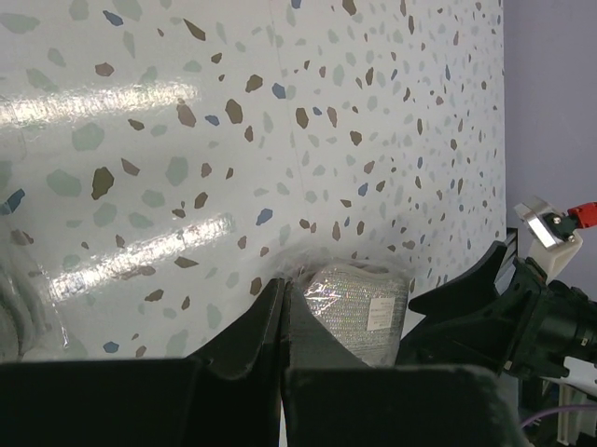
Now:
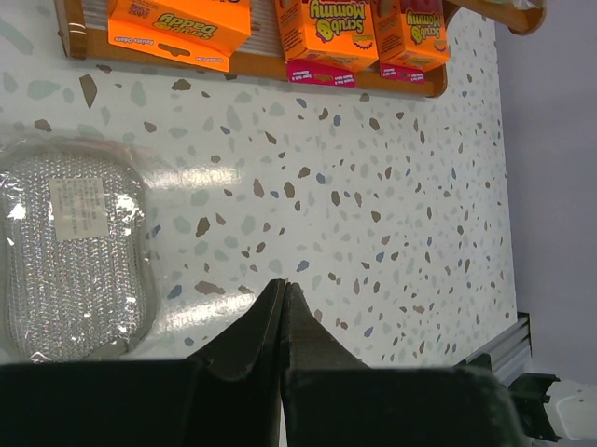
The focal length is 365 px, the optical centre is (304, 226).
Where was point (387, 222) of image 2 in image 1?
[370, 143]
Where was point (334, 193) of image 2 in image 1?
[299, 111]
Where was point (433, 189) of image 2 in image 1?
[424, 95]
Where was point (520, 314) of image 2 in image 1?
[508, 230]
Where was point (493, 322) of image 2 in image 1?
[484, 244]
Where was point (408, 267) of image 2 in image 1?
[396, 198]
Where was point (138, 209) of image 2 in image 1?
out of view
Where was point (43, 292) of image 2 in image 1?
out of view
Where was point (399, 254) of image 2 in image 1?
[386, 183]
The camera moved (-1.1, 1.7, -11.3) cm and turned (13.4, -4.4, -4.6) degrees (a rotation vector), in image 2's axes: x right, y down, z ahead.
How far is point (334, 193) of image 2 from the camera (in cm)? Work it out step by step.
In image 1: (299, 111)
Lens distortion: small
Corrected for the turn = (299, 111) rotated by (-13.4, 4.4, 4.6) degrees = (332, 201)
Parallax in y = 201 - 193 = 8 px, too small to triangulate
Depth ~ 45.4 cm
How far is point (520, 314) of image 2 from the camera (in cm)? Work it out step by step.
In image 1: (508, 230)
Lens distortion: small
Corrected for the turn = (508, 230) rotated by (-13.4, 4.4, 4.6) degrees = (550, 339)
Parallax in x = 550 - 520 = 30 px
Pixels from centre = 550 - 304 = 246 px
Depth = (focal length * move right - pixels from centre * move ahead) / parallax = (365 * (-1.1) - 246 * (-11.3)) / 30 = (-401.5 - (-2779.8)) / 30 = 2378.3 / 30 = 79.3 cm
